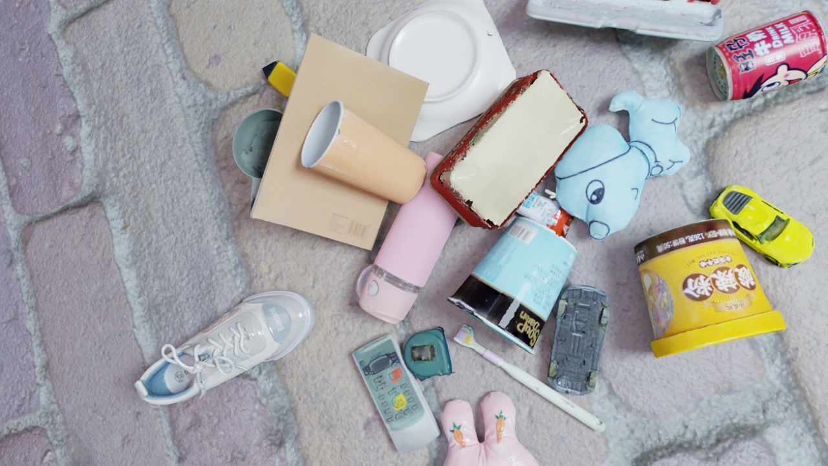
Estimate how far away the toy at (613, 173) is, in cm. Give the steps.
Opposite edges: (675, 103), (569, 213)
Real size ≈ 16.7 cm
Apparent size = sqrt((675 - 569)^2 + (213 - 103)^2) = 153 px
Focal length ≈ 590 px
Distance from the camera = focal length * real size / apparent size = 590 * 16.7 / 153 = 64.4 cm
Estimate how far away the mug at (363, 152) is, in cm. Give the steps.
Opposite edges: (309, 129), (426, 175)
Real size ≈ 13.7 cm
Apparent size = sqrt((426 - 309)^2 + (175 - 129)^2) = 126 px
Distance from the camera = focal length * real size / apparent size = 590 * 13.7 / 126 = 64.2 cm
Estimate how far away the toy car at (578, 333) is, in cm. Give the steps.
Opposite edges: (586, 285), (571, 394)
Real size ≈ 12.0 cm
Apparent size = sqrt((586 - 571)^2 + (394 - 285)^2) = 110 px
Distance from the camera = focal length * real size / apparent size = 590 * 12.0 / 110 = 64.4 cm
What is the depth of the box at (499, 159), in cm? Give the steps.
Opposite edges: (566, 90), (457, 212)
Real size ≈ 17.3 cm
Apparent size = sqrt((566 - 457)^2 + (212 - 90)^2) = 164 px
Distance from the camera = focal length * real size / apparent size = 590 * 17.3 / 164 = 62.2 cm
